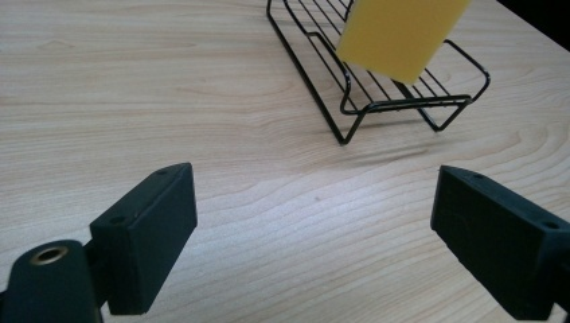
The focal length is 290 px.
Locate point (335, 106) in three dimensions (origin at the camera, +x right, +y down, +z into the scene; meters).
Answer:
(0.044, -0.048, 0.258)

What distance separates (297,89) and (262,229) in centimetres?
13.7

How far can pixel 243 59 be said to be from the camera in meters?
0.265

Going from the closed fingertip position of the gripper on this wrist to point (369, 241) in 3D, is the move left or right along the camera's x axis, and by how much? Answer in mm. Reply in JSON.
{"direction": "right", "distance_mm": 44}

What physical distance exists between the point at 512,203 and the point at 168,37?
0.275 m

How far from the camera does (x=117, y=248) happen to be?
6.3cm

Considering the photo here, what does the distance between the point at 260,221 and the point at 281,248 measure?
0.020 meters

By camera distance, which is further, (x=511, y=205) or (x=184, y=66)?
(x=184, y=66)

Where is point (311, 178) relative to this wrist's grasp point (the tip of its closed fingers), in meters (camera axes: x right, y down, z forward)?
(0.009, 0.004, 0.090)

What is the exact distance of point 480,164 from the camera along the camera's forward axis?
0.259 metres

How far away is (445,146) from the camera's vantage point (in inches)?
10.34

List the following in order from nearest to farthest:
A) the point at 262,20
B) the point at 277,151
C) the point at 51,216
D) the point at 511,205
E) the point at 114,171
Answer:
the point at 511,205 → the point at 51,216 → the point at 114,171 → the point at 277,151 → the point at 262,20

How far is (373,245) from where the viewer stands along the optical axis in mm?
184

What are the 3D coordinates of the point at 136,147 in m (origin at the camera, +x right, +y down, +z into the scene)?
(-0.094, -0.009, 0.185)

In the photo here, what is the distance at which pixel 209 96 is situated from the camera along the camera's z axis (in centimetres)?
22.7

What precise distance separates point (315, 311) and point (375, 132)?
0.155m

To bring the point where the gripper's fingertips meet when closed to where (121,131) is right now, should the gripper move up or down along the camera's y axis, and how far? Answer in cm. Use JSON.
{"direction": "up", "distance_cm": 2.7}

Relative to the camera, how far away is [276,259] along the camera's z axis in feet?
0.540

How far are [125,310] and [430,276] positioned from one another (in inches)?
6.93

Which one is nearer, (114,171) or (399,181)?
(114,171)

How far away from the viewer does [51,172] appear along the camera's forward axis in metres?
0.162

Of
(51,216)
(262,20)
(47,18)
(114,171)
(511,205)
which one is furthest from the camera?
(262,20)

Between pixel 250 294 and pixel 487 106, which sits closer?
pixel 250 294

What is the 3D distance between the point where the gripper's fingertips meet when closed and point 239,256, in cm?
7.3

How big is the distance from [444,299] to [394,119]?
0.504 feet

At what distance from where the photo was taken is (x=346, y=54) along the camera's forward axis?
9.05 inches

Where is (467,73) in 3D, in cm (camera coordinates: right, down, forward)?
(22.7, -11.0, 36.1)
